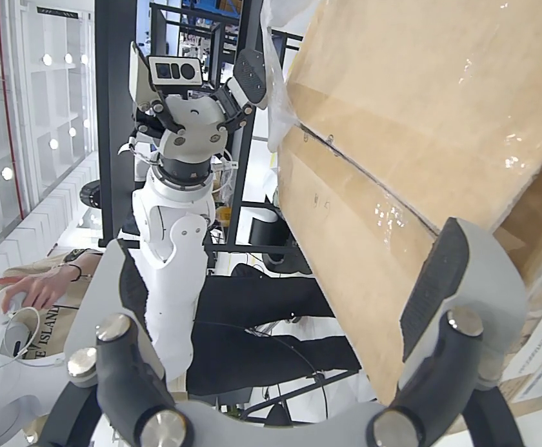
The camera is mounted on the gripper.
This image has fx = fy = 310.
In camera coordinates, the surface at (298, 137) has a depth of 32.4 centimeters.
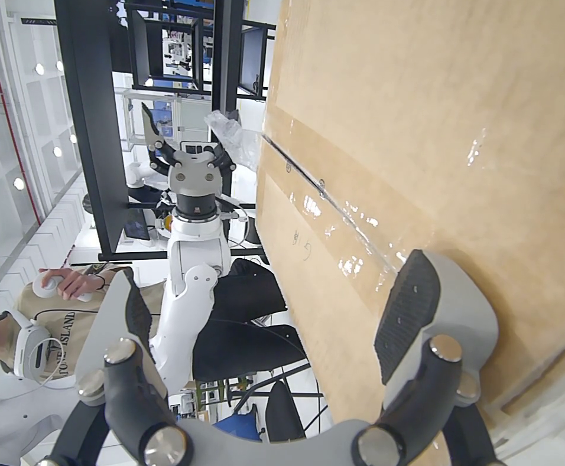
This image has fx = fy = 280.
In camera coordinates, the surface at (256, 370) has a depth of 91.3 centimeters.
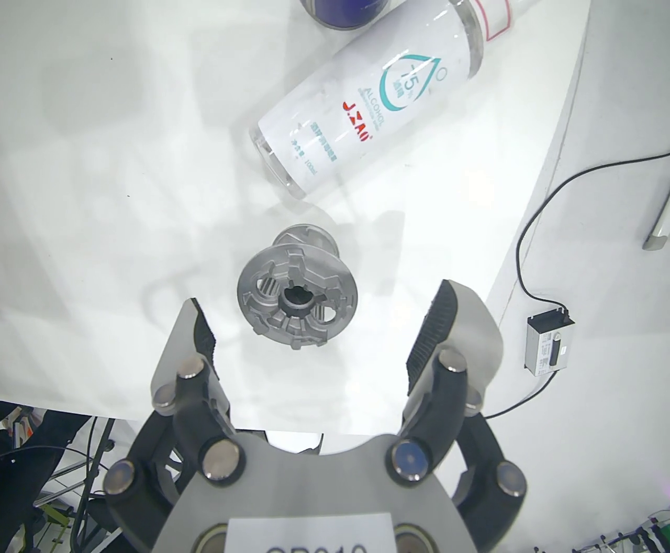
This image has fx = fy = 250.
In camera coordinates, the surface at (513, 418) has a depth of 110.0 centimeters.
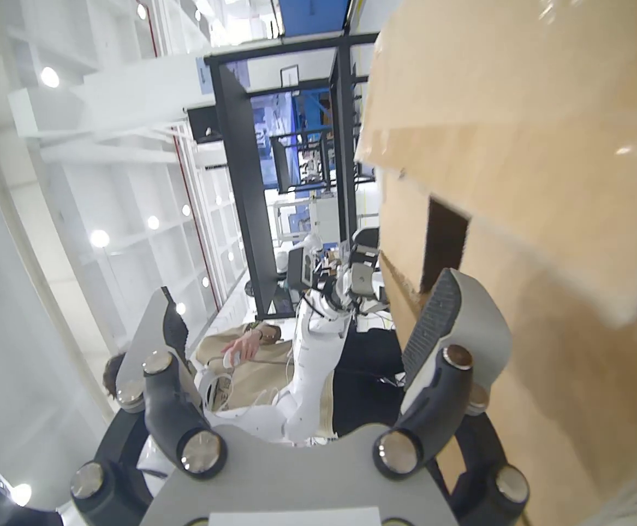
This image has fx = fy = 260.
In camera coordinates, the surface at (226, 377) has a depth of 80.4 centimeters.
